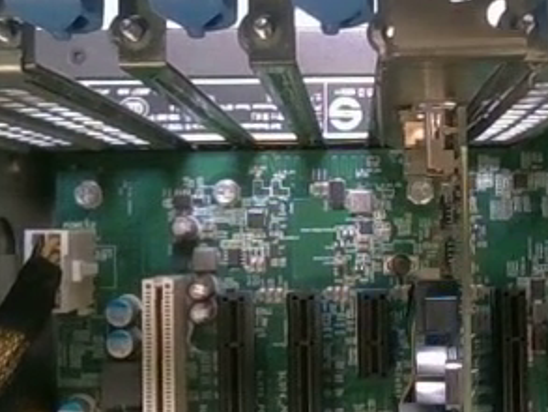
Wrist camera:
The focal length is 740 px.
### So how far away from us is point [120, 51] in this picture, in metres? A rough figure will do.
0.12

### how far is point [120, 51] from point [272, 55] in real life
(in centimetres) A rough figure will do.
2

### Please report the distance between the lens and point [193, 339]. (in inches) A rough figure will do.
9

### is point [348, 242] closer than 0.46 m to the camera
yep

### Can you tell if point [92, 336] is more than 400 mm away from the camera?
nope

